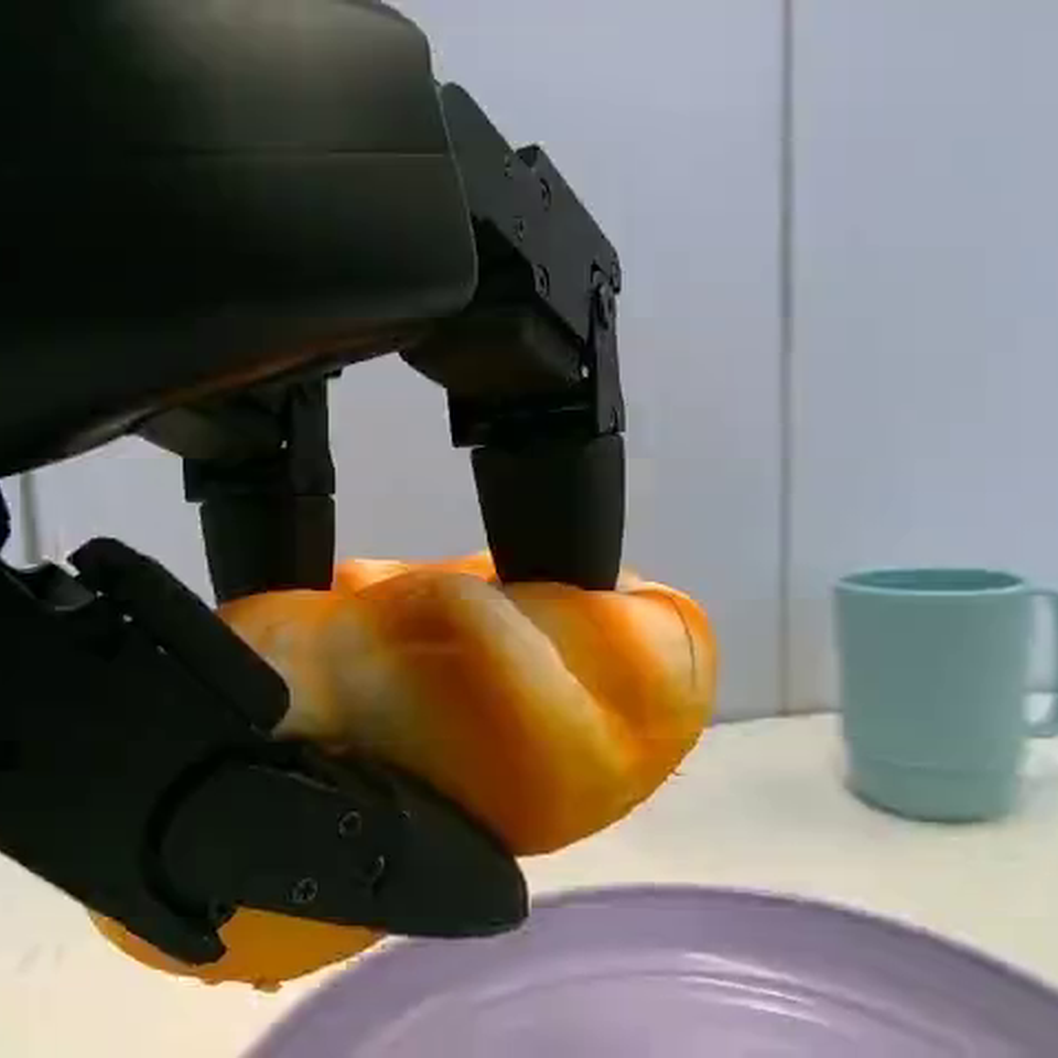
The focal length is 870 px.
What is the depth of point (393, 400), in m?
0.41
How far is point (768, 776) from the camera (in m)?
0.38
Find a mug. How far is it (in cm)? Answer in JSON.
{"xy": [942, 688], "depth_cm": 31.9}
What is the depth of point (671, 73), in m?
0.39
